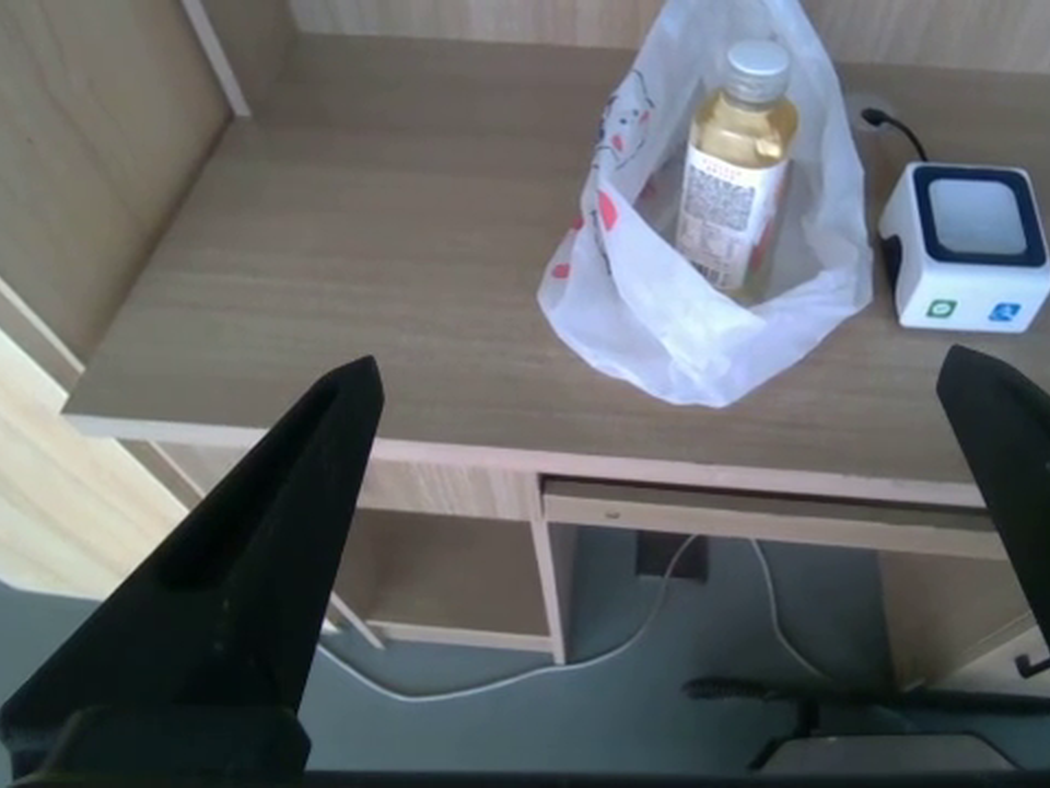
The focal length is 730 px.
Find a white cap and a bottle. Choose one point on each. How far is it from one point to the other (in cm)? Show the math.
White cap: pixel (757, 58), depth ~ 40.1 cm
Bottle: pixel (749, 117), depth ~ 41.5 cm
Offset in the image plane ~ 2.7 cm
Depth offset = 41.5 - 40.1 = 1.4 cm
Distance = sqrt(offset in the image plane**2 + depth offset**2) = sqrt(2.7**2 + 1.4**2) = 3.0 cm
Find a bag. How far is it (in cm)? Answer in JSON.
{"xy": [657, 329], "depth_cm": 43.5}
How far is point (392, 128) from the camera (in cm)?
63.9
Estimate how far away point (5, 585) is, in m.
1.13
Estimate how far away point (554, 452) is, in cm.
45.4
